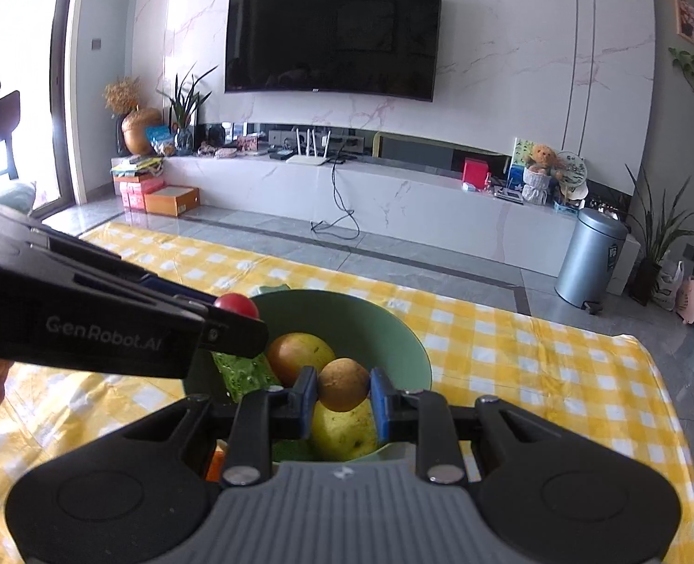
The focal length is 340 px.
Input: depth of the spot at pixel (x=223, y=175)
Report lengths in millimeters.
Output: About 1864 millimeters.
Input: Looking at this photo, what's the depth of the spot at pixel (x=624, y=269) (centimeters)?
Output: Approximately 132.4 centimeters.
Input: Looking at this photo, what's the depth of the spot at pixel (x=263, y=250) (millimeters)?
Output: The depth is 1524 millimeters.
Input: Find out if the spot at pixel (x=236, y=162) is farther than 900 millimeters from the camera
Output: yes
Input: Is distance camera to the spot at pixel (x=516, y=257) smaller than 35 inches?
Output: no
